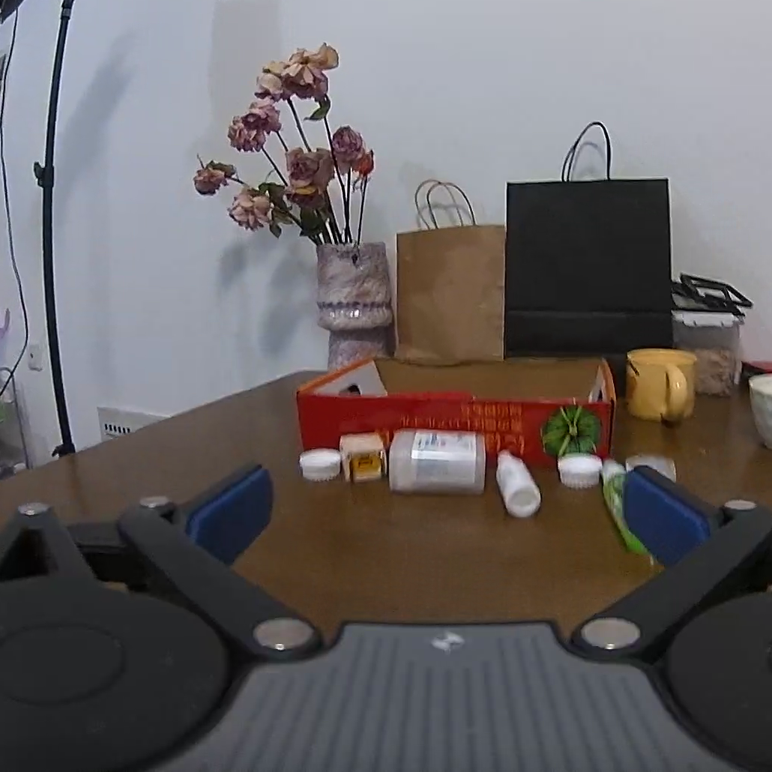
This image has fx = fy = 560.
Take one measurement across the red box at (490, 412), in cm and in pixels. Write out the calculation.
Actual size ≈ 32.9 cm
Endpoints: (297, 412), (613, 412)
Size in the image = 613 - 297 = 316 px
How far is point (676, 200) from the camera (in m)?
0.852
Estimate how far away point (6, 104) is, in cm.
145.7
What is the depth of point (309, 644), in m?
0.054
